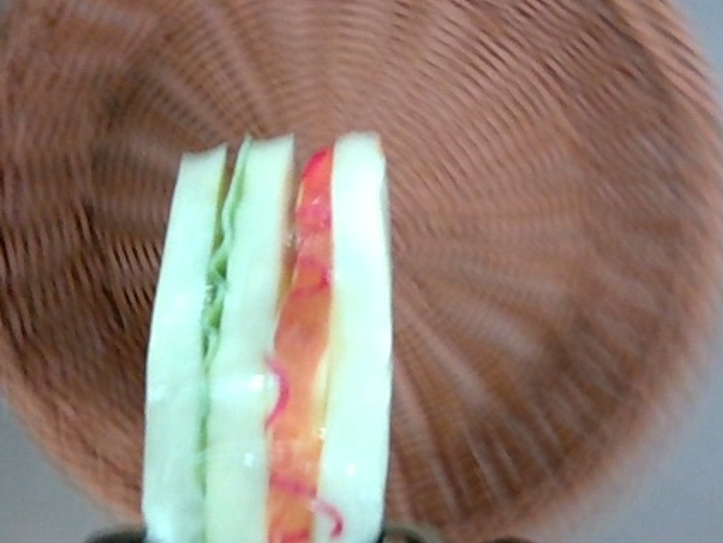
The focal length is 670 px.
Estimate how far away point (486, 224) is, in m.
0.29
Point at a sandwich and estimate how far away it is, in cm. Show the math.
Pixel: (268, 370)
Opposite edges: (146, 387), (390, 387)
Size in the image = 390 − 146 = 244 px
Real size ≈ 4.5 cm
Depth = focal length × real size / size in the image = 670 × 4.5 / 244 = 12.4 cm
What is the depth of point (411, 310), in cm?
30.2
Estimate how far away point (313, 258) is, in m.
0.13
